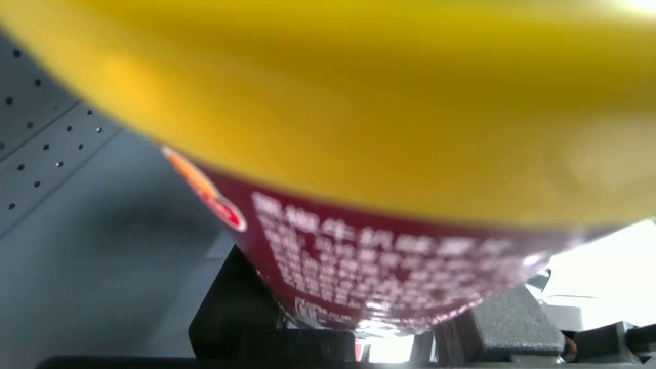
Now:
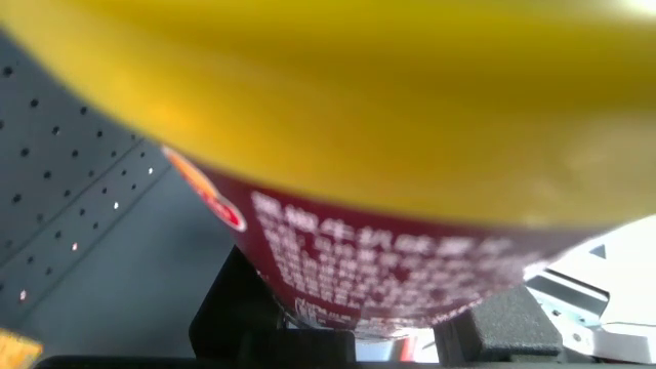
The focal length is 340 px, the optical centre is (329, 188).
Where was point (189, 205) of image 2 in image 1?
[143, 167]
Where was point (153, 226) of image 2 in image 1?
[103, 187]
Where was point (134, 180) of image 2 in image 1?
[81, 139]
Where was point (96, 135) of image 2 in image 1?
[34, 84]
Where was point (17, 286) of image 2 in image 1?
out of view
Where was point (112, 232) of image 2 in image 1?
[57, 192]
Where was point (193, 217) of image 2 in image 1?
[147, 179]
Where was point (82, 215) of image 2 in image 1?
[21, 171]
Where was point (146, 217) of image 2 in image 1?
[95, 178]
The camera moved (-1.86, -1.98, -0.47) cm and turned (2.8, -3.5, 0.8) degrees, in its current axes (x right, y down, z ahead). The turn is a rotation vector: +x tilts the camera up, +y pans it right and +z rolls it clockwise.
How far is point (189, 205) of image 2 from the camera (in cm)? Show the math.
Match in image 1: (143, 167)
Lens distortion: small
With the camera's turn undone = (143, 167) rotated by (-2.8, 3.5, -0.8) degrees = (169, 186)
Disparity in x = 169 - 189 = -20 px
Pixels from centre = 169 - 329 = -160 px
Depth = (focal length × move right - pixels from centre × move ahead) / disparity = (340 × (-1.86) - (-160) × (-0.47)) / (-20) = (-632.4 - 75.2) / (-20) = -707.6 / (-20) = 35.4 cm
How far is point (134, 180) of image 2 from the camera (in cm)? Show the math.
Match in image 1: (81, 139)
Lens distortion: small
With the camera's turn undone = (81, 139) rotated by (-2.8, 3.5, -0.8) degrees = (112, 161)
Disparity in x = 112 - 134 = -22 px
Pixels from centre = 112 - 329 = -217 px
Depth = (focal length × move right - pixels from centre × move ahead) / disparity = (340 × (-1.86) - (-217) × (-0.47)) / (-22) = (-632.4 - 101.99) / (-22) = -734.39 / (-22) = 33.4 cm
